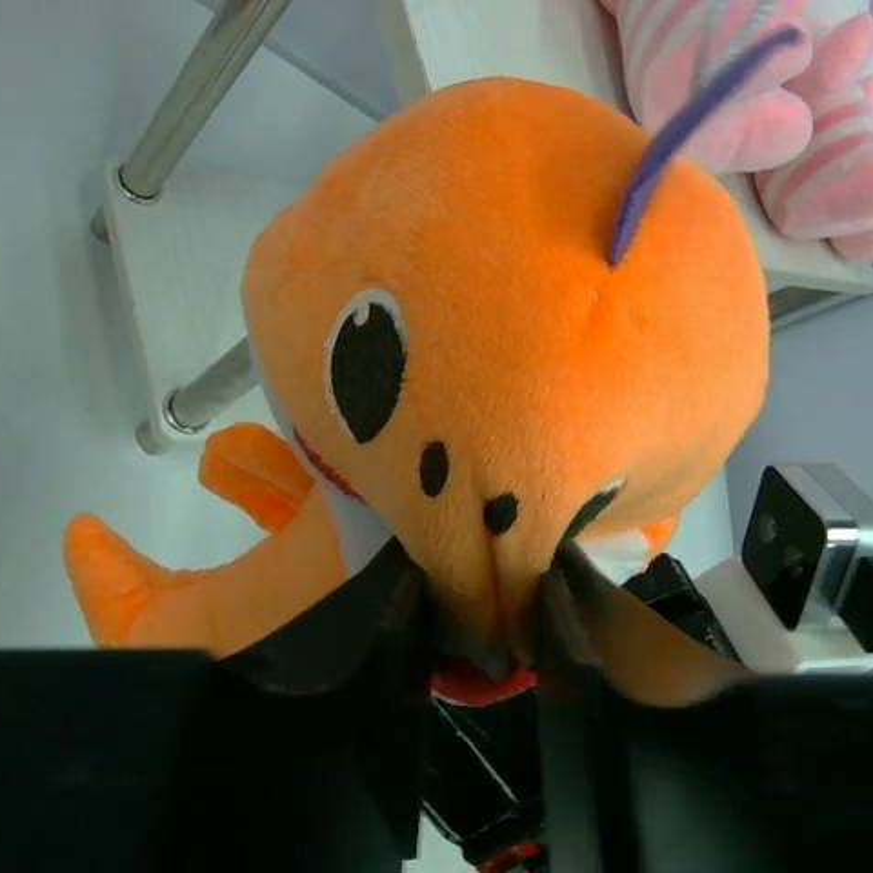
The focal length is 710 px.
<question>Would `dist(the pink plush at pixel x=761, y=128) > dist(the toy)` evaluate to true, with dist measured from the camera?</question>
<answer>Yes</answer>
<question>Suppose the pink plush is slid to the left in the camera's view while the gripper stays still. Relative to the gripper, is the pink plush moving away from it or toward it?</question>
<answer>Toward it</answer>
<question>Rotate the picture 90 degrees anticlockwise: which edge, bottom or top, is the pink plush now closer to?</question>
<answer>Top</answer>
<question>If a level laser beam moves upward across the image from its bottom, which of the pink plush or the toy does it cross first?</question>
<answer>The toy</answer>
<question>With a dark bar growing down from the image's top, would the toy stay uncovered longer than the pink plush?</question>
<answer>Yes</answer>
